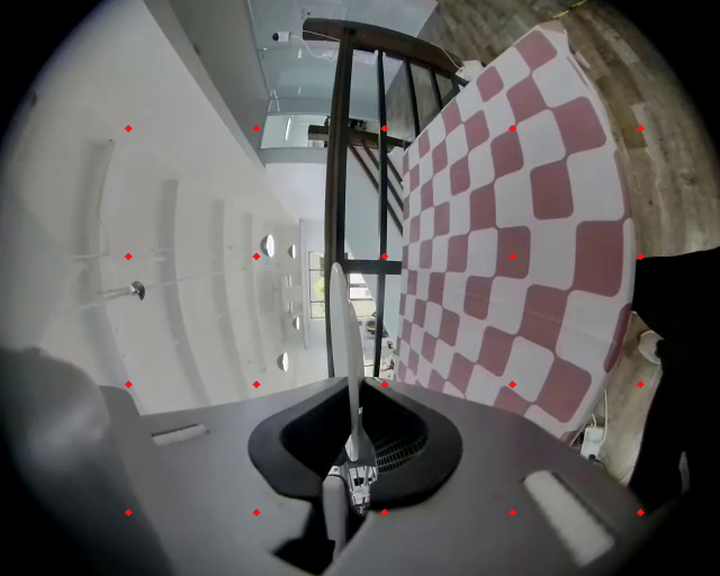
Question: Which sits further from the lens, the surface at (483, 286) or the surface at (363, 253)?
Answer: the surface at (363, 253)

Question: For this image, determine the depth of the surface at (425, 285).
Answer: 0.48 m

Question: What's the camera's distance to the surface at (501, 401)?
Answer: 0.22 m

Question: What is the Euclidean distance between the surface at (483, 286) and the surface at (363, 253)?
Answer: 1.90 m

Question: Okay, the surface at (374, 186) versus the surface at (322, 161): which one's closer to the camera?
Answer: the surface at (374, 186)

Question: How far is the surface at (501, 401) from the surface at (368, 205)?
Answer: 2.28 m

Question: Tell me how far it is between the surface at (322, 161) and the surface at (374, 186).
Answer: 1.48 m

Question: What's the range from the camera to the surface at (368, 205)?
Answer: 2.08 m

